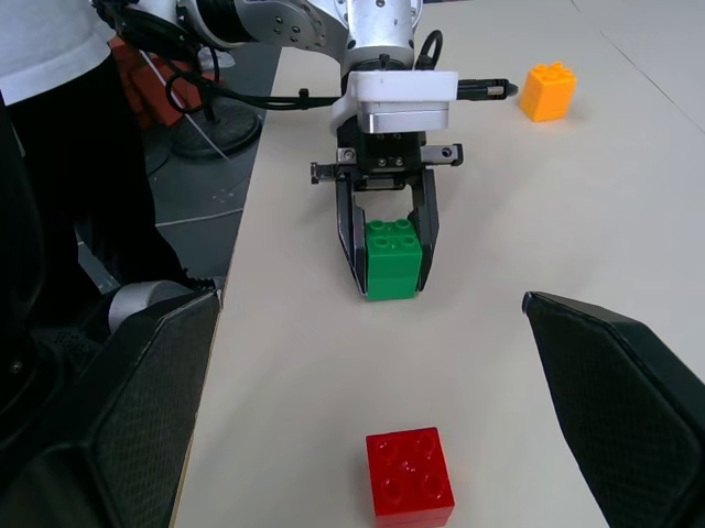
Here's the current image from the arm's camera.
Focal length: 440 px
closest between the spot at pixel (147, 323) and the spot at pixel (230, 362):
spot at pixel (147, 323)
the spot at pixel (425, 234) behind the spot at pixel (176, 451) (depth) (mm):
184
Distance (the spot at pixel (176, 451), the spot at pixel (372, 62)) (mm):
251
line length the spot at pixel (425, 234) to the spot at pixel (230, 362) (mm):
136
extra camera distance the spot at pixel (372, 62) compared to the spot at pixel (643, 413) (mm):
202
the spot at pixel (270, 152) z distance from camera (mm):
390
